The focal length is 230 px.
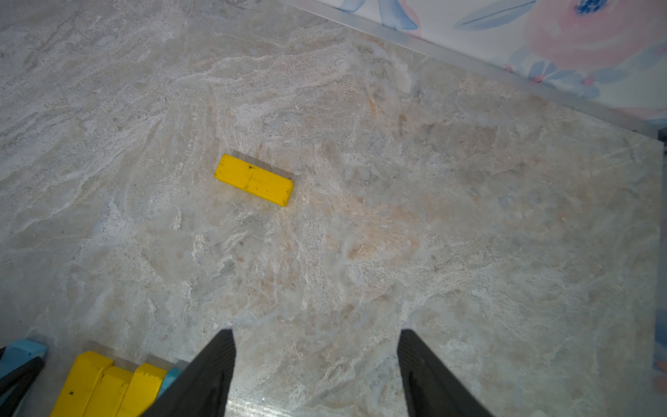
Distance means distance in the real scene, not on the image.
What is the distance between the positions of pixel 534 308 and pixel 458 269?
0.329ft

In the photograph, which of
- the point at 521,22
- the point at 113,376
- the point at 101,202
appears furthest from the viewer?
the point at 521,22

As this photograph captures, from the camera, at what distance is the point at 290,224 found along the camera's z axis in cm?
28.6

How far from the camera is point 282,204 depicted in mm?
275

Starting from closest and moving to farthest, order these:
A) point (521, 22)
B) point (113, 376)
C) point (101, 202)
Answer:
point (113, 376) → point (101, 202) → point (521, 22)

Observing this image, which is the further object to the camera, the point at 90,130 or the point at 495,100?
the point at 495,100

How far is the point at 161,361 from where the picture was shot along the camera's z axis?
0.253 metres

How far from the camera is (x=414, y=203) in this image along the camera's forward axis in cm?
30.0

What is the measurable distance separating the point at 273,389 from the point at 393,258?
0.628 ft

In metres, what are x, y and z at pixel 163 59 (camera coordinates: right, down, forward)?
(-0.210, -0.188, 0.315)

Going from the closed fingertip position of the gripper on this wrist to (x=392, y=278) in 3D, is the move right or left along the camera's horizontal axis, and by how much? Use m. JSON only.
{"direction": "right", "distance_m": 0.087}

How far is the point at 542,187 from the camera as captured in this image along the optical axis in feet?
1.030

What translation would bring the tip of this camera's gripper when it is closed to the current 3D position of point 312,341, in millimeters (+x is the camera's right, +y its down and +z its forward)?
(-9, 89, 169)

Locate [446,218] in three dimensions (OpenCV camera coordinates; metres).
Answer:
(0.163, 0.011, 0.299)

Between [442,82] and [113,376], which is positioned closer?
[113,376]

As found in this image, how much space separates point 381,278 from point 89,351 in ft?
1.071

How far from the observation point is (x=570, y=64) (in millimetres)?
328

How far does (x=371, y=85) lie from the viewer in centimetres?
32.7

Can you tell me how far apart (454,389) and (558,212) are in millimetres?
375

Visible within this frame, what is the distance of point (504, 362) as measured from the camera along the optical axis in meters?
0.272

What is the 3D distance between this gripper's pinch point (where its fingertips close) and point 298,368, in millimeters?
201

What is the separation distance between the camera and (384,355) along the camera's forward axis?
0.266 m

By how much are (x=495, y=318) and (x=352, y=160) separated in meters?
0.250

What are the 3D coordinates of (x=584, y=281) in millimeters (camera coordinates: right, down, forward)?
(335, 85, 294)

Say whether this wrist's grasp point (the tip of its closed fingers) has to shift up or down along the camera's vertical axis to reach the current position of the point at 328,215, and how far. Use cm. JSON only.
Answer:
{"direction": "up", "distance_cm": 4.3}

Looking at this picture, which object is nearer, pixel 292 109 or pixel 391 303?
pixel 391 303

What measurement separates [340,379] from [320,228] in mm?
158
